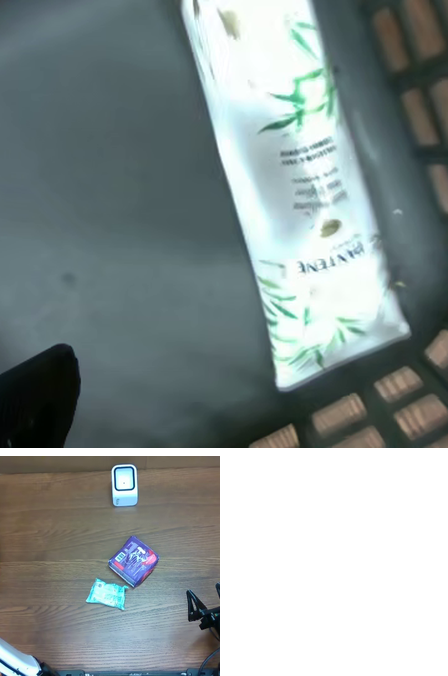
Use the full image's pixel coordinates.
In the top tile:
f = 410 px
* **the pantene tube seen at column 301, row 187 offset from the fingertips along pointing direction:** 7.9cm
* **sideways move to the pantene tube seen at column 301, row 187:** Right 1.3cm
